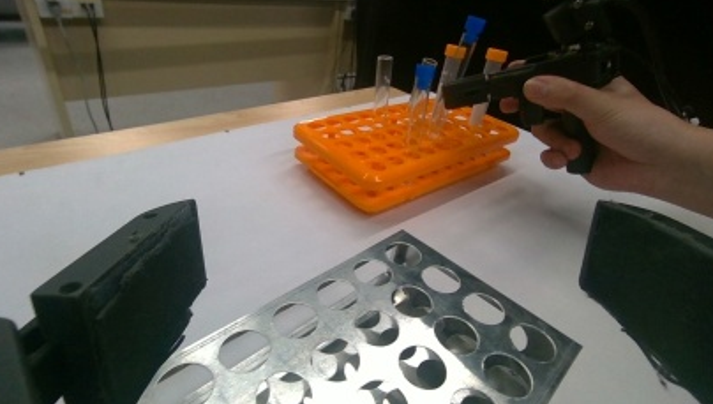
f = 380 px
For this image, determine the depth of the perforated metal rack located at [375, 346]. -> The camera sees the perforated metal rack located at [375, 346] at a depth of 14.9 cm.
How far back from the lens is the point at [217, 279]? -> Along the camera's viewing axis, the point at [217, 279] is 26.5 cm out.
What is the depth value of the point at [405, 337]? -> The camera's distance to the point at [405, 337] comes out to 15.5 cm.
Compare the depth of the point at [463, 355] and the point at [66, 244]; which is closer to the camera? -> Weighing the point at [463, 355] against the point at [66, 244] for camera distance, the nearer is the point at [463, 355].
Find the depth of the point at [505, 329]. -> The point at [505, 329] has a depth from the camera of 16.6 cm.
